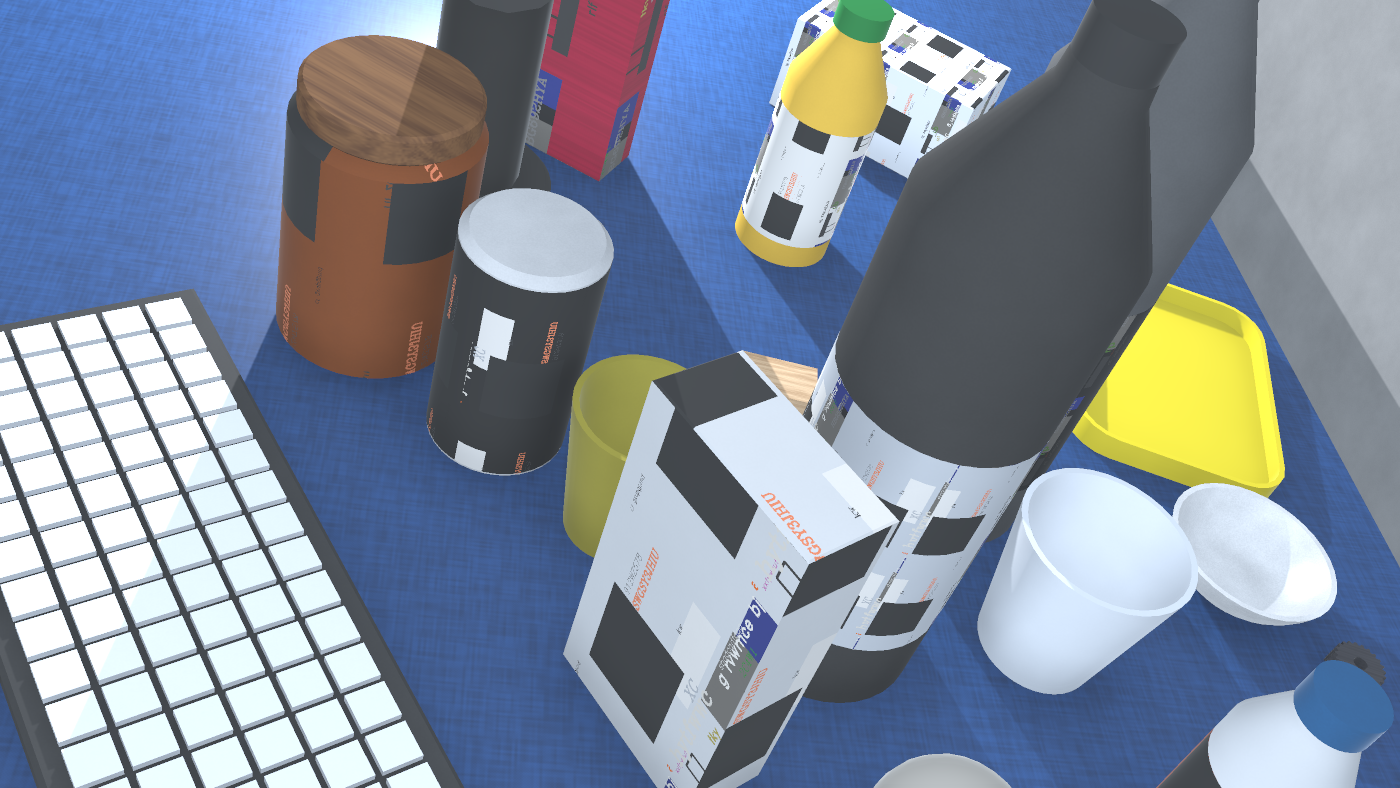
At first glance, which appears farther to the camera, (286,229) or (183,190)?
(183,190)

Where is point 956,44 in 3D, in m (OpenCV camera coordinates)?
(0.173, -0.236, 0.909)

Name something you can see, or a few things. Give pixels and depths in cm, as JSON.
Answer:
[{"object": "tray", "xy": [1191, 398], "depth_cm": 80.3}, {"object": "box", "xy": [720, 574], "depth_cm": 45.5}]

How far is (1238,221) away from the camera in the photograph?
4.233 feet

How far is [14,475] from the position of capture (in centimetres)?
54.2

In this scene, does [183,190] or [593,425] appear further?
[183,190]

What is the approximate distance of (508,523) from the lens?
608 millimetres

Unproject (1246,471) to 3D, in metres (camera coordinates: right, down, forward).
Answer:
(0.311, 0.044, 0.767)

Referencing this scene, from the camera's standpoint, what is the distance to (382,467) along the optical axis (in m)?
0.61

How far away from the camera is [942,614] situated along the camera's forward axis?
0.64m

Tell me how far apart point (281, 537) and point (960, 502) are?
0.897 ft

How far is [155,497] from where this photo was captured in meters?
0.55

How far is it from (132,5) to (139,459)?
0.38m

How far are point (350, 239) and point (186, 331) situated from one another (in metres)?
0.10

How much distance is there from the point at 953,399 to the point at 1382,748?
35.0 cm

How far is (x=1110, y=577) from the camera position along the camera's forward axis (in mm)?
631

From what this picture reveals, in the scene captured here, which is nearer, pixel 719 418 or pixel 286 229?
pixel 719 418

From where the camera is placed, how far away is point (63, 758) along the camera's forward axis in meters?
0.47
